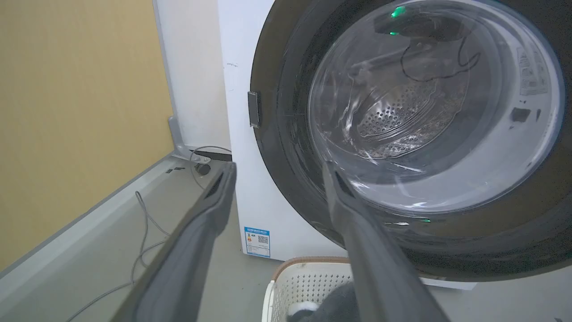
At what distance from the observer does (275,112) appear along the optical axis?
377mm

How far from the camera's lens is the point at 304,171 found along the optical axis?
42.4cm

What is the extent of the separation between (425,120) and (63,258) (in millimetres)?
1045

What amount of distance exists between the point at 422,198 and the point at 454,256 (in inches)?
4.37

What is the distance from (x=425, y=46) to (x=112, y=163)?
96.5cm

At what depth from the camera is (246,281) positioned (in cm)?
58.8

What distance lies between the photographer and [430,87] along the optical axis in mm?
370

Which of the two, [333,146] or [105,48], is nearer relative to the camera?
[333,146]

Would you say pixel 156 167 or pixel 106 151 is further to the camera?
pixel 156 167

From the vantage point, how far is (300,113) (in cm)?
39.3

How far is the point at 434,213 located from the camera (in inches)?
16.41

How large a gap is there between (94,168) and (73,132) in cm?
13.7

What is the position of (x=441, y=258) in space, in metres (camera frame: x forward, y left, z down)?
(0.377, -0.279, 0.182)

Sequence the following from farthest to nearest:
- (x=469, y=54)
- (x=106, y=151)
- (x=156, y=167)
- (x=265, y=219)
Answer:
(x=156, y=167) > (x=106, y=151) > (x=265, y=219) > (x=469, y=54)

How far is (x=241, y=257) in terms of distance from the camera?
0.654 m

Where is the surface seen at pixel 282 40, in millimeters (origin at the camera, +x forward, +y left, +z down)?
(320, 2, -169)

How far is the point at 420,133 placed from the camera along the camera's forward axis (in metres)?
0.410

